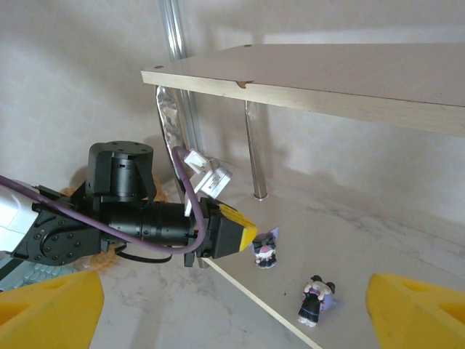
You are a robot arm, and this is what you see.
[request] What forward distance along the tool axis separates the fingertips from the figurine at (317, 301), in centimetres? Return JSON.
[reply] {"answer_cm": 17.5}
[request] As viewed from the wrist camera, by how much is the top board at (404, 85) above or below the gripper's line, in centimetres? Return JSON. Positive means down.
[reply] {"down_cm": -5.0}
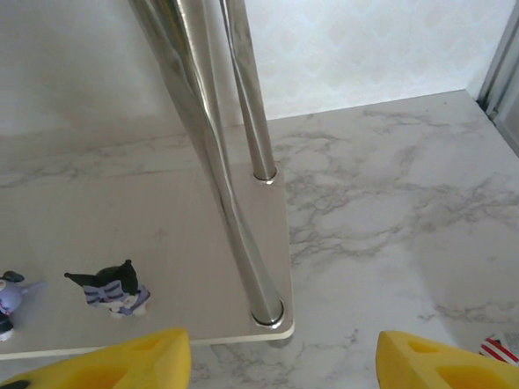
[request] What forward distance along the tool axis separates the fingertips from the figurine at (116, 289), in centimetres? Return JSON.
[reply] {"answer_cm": 14.5}
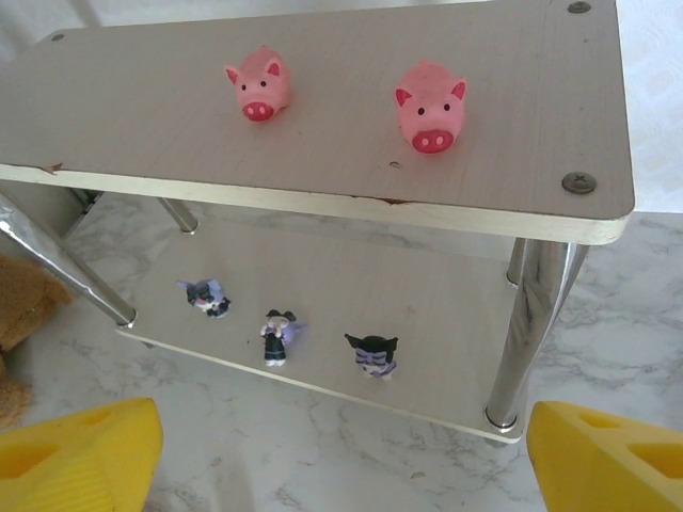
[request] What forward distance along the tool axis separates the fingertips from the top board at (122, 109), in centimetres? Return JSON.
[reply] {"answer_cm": 23.8}
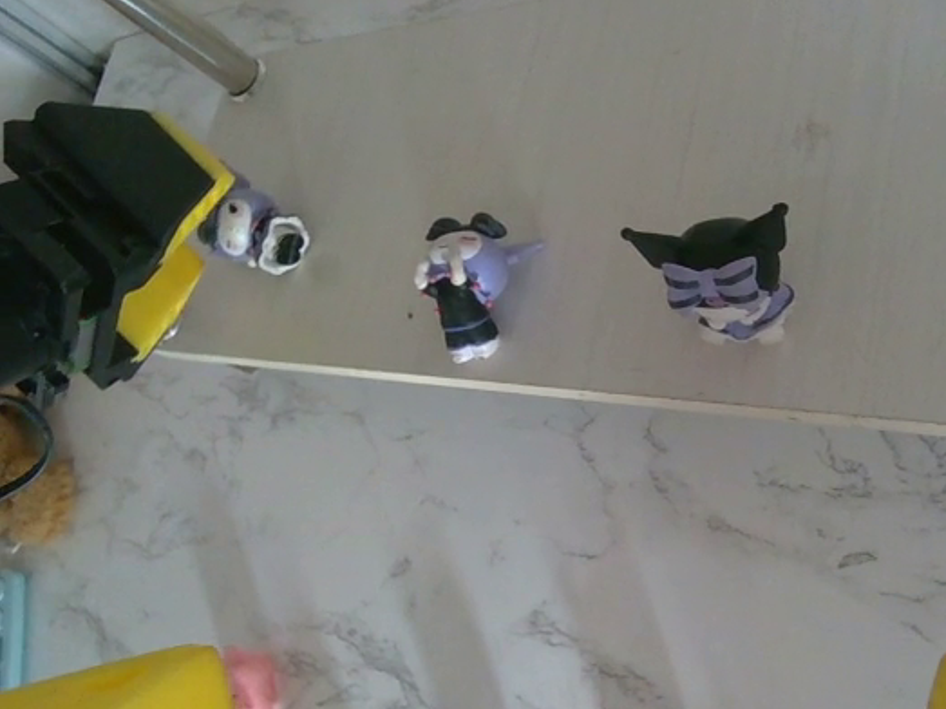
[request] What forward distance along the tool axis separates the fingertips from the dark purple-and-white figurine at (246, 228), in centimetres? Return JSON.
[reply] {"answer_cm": 29.5}
